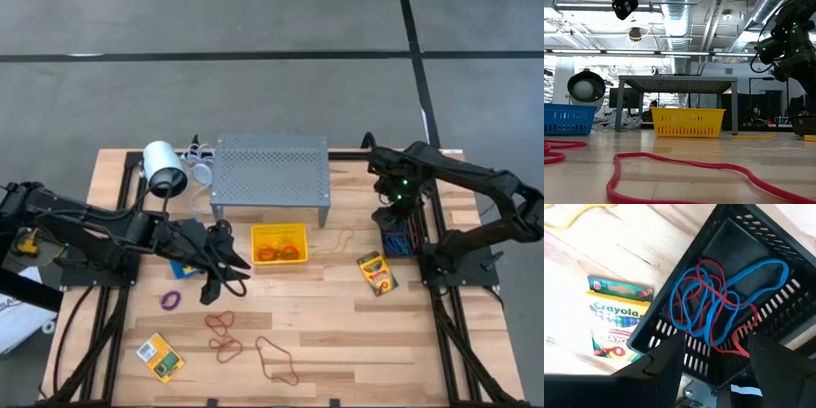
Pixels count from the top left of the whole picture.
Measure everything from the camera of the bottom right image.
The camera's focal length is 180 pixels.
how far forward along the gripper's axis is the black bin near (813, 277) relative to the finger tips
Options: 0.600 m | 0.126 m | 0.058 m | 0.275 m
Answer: 0.058 m
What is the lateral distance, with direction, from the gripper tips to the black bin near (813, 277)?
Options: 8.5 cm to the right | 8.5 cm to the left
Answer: 8.5 cm to the right
